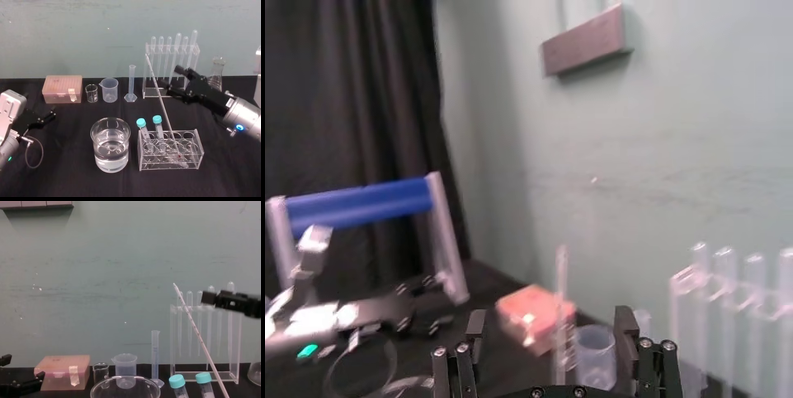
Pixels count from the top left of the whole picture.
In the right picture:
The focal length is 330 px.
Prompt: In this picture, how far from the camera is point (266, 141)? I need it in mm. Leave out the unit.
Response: 1095

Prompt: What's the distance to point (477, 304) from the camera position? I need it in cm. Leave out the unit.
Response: 69

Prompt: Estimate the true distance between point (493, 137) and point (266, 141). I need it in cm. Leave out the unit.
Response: 77

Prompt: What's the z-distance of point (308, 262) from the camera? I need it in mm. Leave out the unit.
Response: 360

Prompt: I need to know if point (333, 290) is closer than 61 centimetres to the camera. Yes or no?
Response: no

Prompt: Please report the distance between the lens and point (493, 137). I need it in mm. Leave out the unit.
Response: 1227

